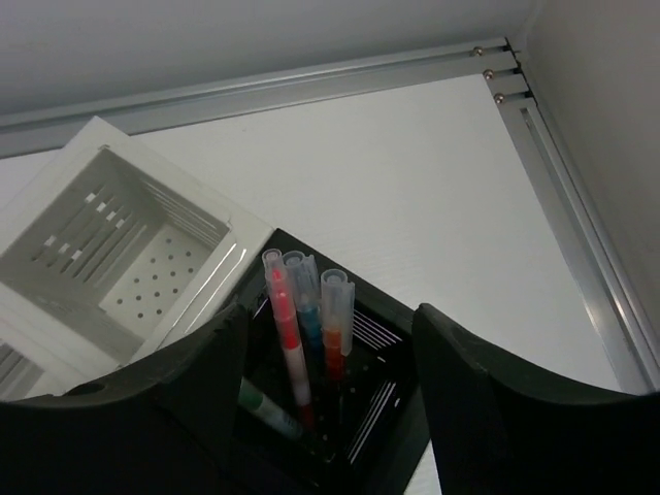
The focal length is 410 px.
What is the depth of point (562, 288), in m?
0.332
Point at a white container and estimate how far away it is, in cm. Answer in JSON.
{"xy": [125, 253], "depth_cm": 26.4}
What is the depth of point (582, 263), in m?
0.351
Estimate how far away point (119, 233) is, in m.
0.244
